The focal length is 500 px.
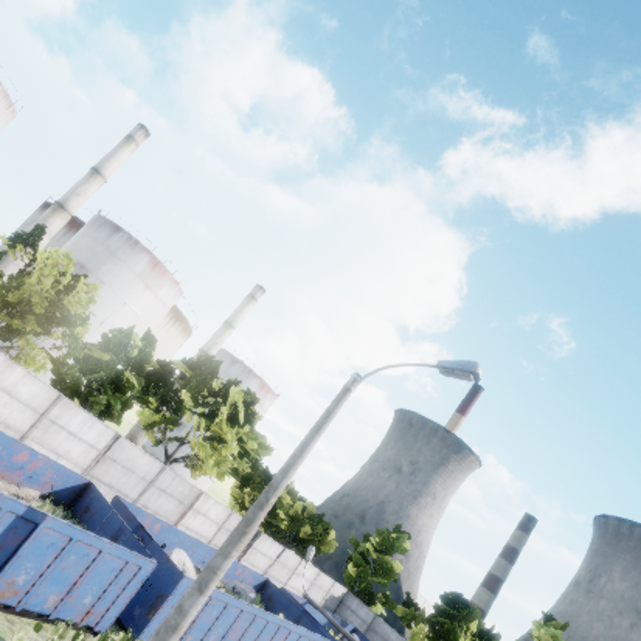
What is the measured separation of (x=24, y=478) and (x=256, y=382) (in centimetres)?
5430

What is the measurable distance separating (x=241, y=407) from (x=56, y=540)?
16917 mm

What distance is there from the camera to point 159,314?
53674mm

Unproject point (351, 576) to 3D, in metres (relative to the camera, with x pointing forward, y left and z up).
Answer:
(39.10, -2.16, -20.40)

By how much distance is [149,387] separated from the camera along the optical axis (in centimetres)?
2648

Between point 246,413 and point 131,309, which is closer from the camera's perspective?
point 246,413

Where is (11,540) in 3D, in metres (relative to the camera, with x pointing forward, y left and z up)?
(9.40, 6.45, -4.60)

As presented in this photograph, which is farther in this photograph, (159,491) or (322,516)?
(322,516)

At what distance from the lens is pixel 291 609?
23.1 m

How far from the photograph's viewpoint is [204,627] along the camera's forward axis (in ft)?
49.0

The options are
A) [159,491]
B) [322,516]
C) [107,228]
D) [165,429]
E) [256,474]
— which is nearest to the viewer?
[159,491]

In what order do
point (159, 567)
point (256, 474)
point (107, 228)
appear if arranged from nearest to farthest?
point (159, 567)
point (256, 474)
point (107, 228)

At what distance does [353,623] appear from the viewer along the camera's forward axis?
120ft

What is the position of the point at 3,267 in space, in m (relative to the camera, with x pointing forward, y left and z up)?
(41.01, 28.23, 4.63)

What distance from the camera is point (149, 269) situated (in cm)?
5034

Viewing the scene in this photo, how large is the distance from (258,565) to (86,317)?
17.7 meters

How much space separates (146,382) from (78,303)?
8576 mm

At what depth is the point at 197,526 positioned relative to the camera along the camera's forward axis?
928 inches

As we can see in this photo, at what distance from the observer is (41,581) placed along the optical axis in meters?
10.1

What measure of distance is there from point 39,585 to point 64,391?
1347 centimetres

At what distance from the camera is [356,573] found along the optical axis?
128 feet

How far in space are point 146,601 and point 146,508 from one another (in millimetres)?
7793

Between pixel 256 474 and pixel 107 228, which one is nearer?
pixel 256 474
